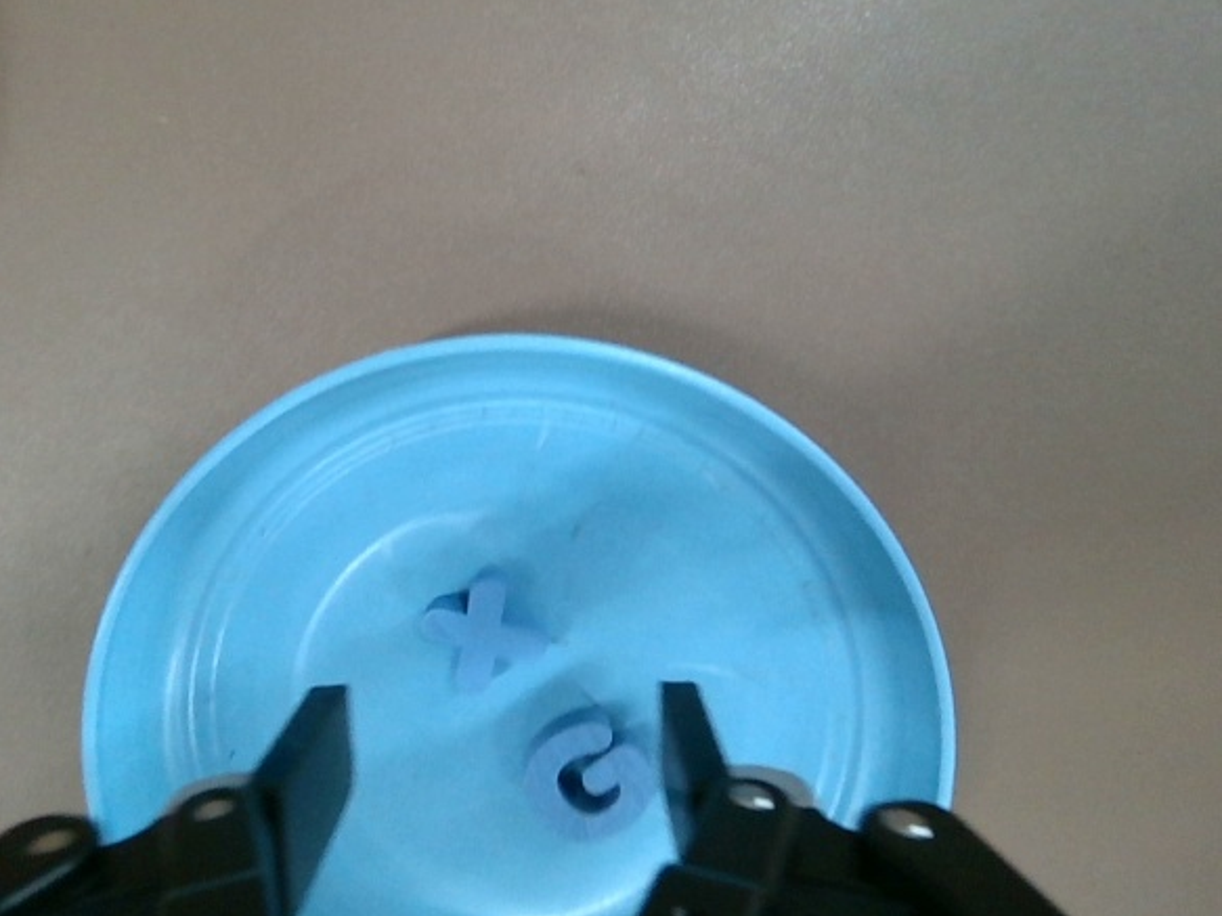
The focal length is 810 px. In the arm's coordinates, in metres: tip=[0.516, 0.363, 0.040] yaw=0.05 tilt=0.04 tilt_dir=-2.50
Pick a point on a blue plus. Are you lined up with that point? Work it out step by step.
Blue plus: at (474, 627)
Spot straight below the gripper: (515, 648)
Offset right in the image ≈ -0.010 m
Offset up in the image ≈ 0.005 m
Image right, in the arm's axes = (cos(yaw), sin(yaw)) = (cos(0.05), sin(0.05)) = (0.999, 0.050)
Image up, in the arm's axes = (-sin(yaw), cos(yaw)) = (-0.050, 0.999)
Move = offset right * image right + offset up * image up = -0.010 * (0.999, 0.050) + 0.005 * (-0.050, 0.999) = (-0.010, 0.004) m
New position = tip + move = (0.516, 0.363) + (-0.010, 0.004) = (0.506, 0.367) m
Length of the move = sqrt((-0.010)^2 + 0.004^2) = 0.011 m
Lined up (within 0.02 m)? 0.011 < 0.02, so yes
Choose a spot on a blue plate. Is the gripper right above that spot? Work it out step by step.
Blue plate: at (661, 533)
Spot straight below the gripper: (515, 648)
Offset right in the image ≈ 0.035 m
Offset up in the image ≈ 0.028 m
Image right, in the arm's axes = (cos(yaw), sin(yaw)) = (cos(0.05), sin(0.05)) = (0.999, 0.050)
Image up, in the arm's axes = (-sin(yaw), cos(yaw)) = (-0.050, 0.999)
Move = offset right * image right + offset up * image up = 0.035 * (0.999, 0.050) + 0.028 * (-0.050, 0.999) = (0.034, 0.030) m
New position = tip + move = (0.516, 0.363) + (0.034, 0.030) = (0.550, 0.393) m
Length of the move = sqrt(0.034^2 + 0.030^2) = 0.045 m
Lined up (within 0.02 m)? 0.045 >= 0.02, so no
